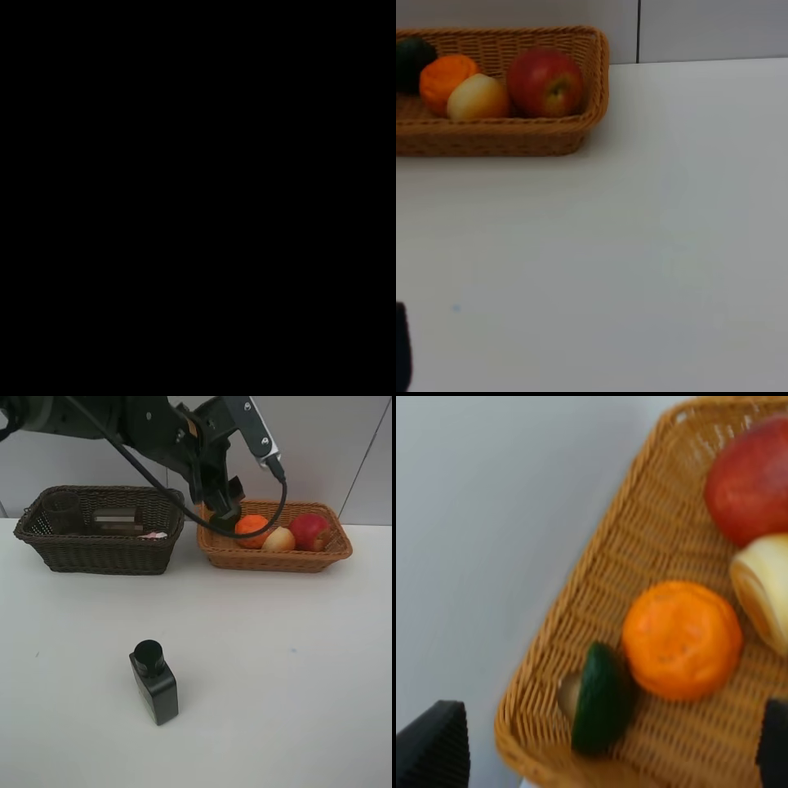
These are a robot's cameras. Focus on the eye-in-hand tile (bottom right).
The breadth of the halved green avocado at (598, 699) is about 4.8 cm.
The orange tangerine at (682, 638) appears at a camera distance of 28.4 cm.
